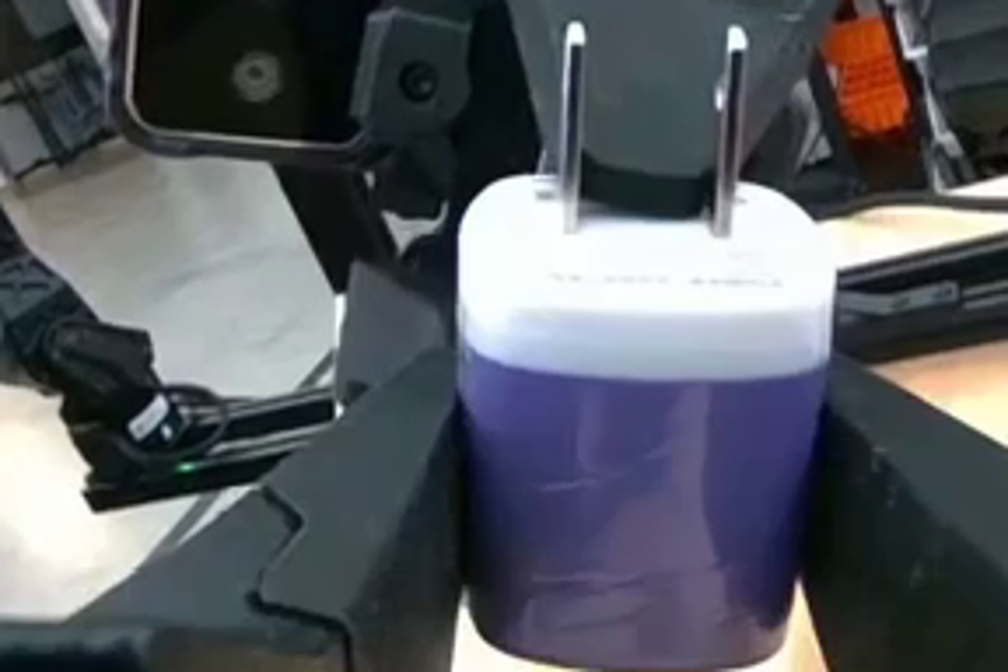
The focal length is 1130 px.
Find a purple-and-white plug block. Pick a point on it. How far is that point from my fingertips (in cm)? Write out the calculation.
Where the fingertips would meet: at (620, 386), depth ≈ 10.9 cm
Purple-and-white plug block: at (635, 435), depth ≈ 8.5 cm
Forward = object depth - fingertip depth = 8.5 - 10.9 = -2.4 cm
Right of the fingertips ≈ -0.1 cm
Down from the fingertips ≈ 0.0 cm
Distance = √(forward² + right² + down²) = √((-2.4)² + (-0.1)² + 0.0²) = 2.4 cm
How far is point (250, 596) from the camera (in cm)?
6.0
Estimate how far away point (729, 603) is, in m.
0.09
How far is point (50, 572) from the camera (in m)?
2.58
